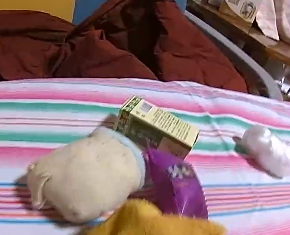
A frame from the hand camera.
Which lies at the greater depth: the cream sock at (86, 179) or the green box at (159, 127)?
the green box

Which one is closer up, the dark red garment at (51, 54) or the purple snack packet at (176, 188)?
the purple snack packet

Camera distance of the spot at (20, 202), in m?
0.159 m

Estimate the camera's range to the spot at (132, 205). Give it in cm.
12.6 cm

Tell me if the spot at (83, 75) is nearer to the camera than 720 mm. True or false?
true

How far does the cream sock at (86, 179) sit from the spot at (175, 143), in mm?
100 mm

